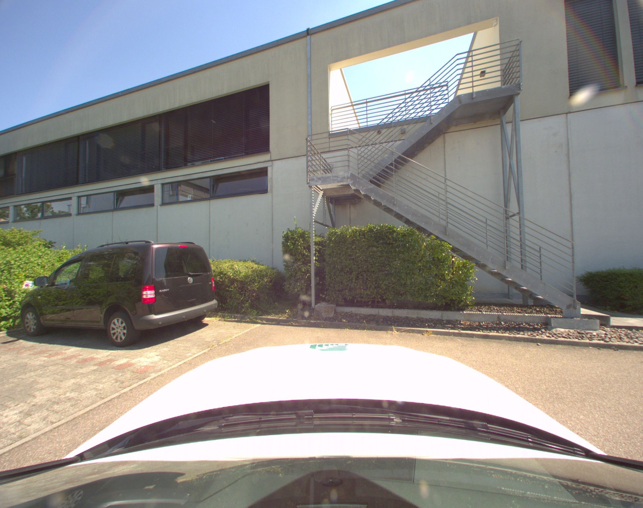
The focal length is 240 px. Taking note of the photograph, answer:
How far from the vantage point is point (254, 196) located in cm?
909

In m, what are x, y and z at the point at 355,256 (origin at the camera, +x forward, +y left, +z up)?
(5.53, -0.67, -0.10)

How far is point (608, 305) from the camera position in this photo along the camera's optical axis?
5.35m

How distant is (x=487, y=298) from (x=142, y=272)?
7794mm

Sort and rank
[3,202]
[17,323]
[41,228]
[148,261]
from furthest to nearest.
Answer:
[3,202], [41,228], [17,323], [148,261]

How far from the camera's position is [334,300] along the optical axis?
5.73 meters

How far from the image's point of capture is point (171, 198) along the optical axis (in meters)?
11.0

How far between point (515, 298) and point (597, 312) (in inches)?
60.2

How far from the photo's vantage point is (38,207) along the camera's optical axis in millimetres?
14961

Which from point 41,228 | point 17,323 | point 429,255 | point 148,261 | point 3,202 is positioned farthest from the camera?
point 3,202

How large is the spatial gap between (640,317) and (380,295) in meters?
4.74

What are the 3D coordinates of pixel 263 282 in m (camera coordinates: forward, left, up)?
(6.27, 1.63, -0.76)

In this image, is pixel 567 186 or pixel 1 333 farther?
pixel 567 186

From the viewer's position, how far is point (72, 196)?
1242 cm

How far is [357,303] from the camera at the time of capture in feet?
20.7

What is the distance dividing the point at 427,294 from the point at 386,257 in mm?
1172

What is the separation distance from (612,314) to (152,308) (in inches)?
343

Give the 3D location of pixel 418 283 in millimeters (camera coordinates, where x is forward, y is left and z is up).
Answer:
(5118, -1966, -647)

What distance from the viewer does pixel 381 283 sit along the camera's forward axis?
5.35m

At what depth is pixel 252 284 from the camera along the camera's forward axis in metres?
6.17

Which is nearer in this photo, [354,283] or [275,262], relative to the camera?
[354,283]

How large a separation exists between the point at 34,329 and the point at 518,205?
38.3 ft
